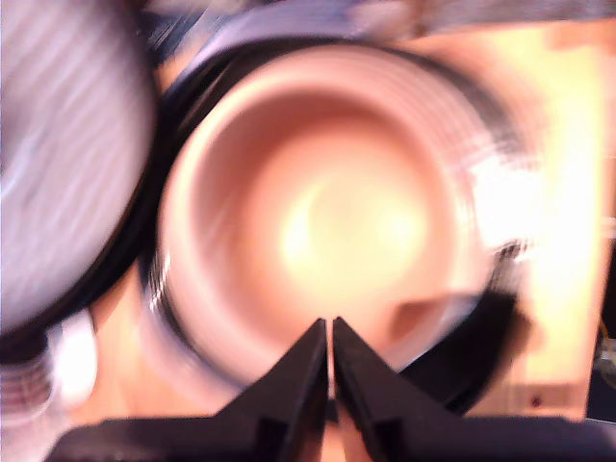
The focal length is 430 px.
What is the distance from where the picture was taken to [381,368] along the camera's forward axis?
0.097 metres

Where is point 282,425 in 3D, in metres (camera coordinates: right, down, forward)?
(-0.005, 0.034, 0.075)

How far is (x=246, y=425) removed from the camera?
5.8cm

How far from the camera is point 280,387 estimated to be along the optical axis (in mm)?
91

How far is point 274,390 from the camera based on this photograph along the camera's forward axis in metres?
0.089

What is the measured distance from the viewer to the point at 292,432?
0.079m

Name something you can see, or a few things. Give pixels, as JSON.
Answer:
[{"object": "rice cooker", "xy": [491, 317]}, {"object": "pot", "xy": [327, 220]}, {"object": "lid", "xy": [58, 173]}]

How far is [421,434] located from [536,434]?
0.046 feet

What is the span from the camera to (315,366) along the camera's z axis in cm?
10.1

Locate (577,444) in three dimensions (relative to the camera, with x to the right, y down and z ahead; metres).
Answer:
(0.032, 0.026, 0.052)

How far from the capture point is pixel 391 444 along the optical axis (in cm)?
6.1

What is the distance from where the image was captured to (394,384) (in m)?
0.090
